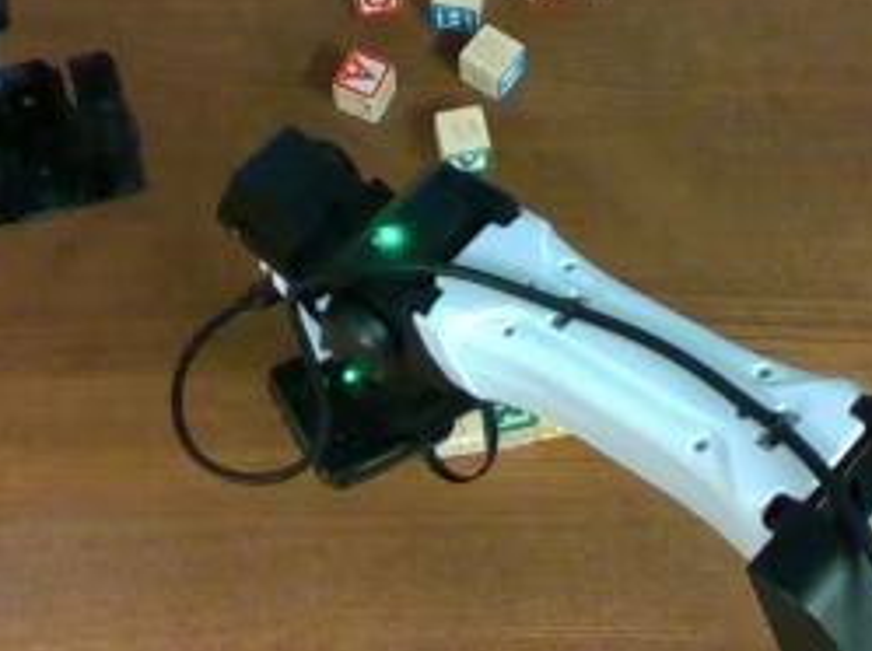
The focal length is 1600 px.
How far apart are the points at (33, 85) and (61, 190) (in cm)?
4.8
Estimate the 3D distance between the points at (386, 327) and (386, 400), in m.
0.12
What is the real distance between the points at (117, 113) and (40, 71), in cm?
3.9
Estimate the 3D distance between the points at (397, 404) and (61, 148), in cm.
19.0
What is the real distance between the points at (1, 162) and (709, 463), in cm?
34.3
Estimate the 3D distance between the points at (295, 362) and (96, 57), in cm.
17.6
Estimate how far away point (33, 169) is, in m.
0.70
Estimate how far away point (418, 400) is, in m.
0.74
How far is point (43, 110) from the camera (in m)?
0.70
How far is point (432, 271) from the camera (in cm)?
61.3
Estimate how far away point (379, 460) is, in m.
0.78
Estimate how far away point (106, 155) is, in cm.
72.2
